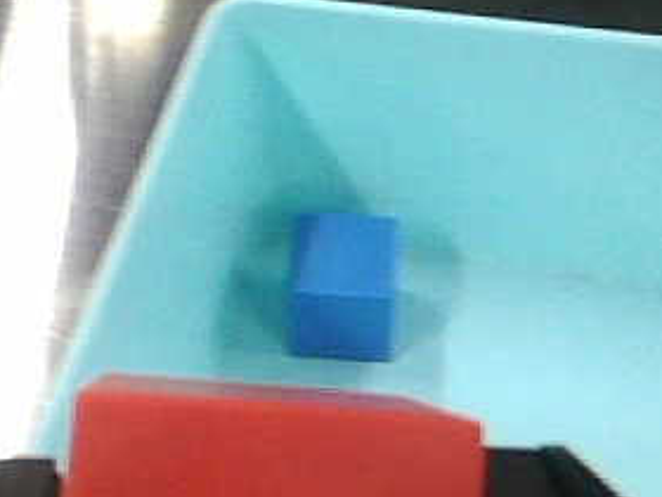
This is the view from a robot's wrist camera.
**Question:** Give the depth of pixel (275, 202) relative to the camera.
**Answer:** about 418 mm

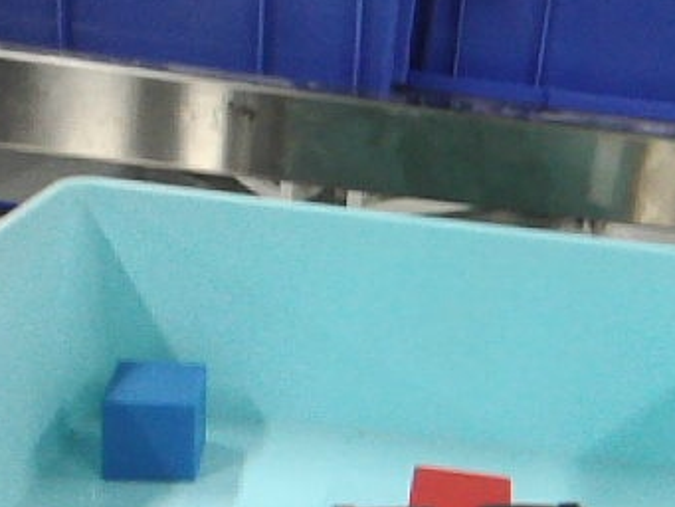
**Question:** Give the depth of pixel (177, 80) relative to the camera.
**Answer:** about 629 mm

